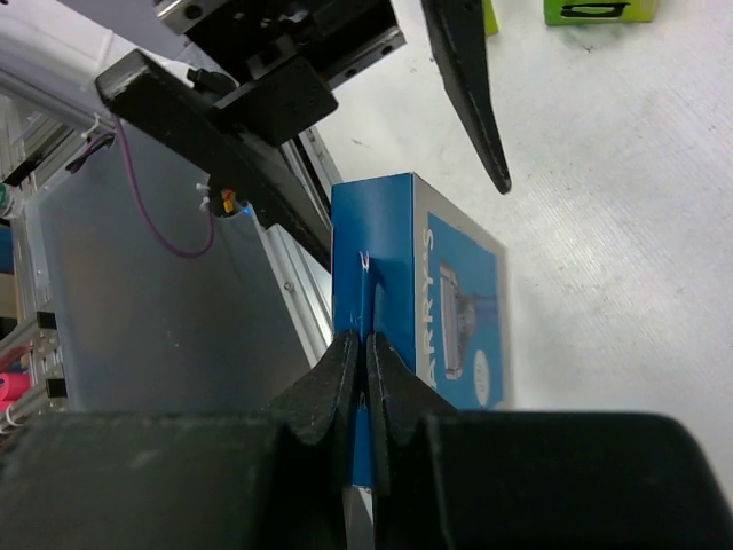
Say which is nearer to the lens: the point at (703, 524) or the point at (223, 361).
the point at (703, 524)
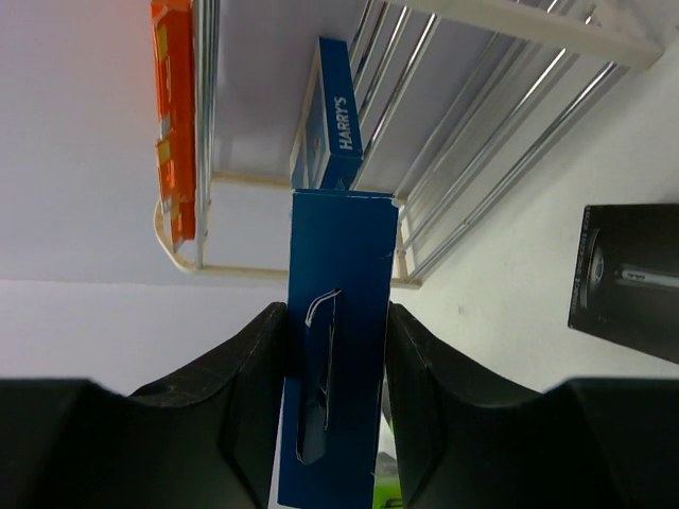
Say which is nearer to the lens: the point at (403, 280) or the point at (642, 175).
the point at (642, 175)
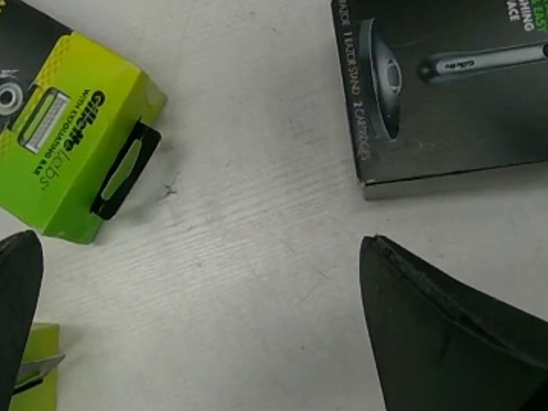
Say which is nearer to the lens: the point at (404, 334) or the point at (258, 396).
the point at (404, 334)
